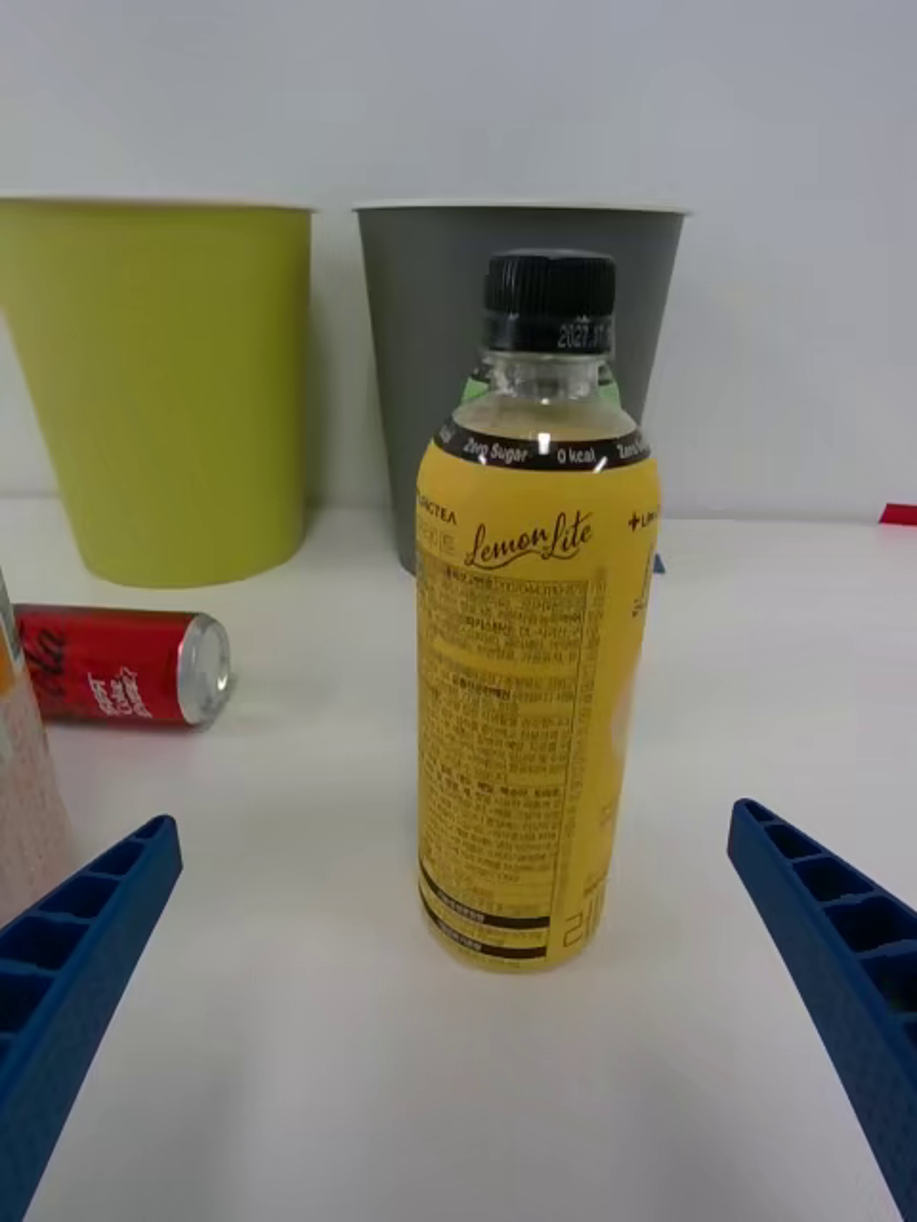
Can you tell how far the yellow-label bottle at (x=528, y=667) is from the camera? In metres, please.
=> The range from the camera to the yellow-label bottle at (x=528, y=667) is 0.185 metres.
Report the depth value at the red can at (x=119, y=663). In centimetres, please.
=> The distance between the lens and the red can at (x=119, y=663) is 33.5 centimetres.
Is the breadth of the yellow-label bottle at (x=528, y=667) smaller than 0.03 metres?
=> no
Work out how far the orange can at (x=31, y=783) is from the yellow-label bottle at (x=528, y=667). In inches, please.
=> The direct distance between the orange can at (x=31, y=783) and the yellow-label bottle at (x=528, y=667) works out to 6.6 inches.
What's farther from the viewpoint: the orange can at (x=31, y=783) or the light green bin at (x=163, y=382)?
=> Of the orange can at (x=31, y=783) and the light green bin at (x=163, y=382), the more remote from the camera is the light green bin.
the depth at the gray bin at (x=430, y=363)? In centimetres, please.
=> The estimated depth of the gray bin at (x=430, y=363) from the camera is 43.2 centimetres.
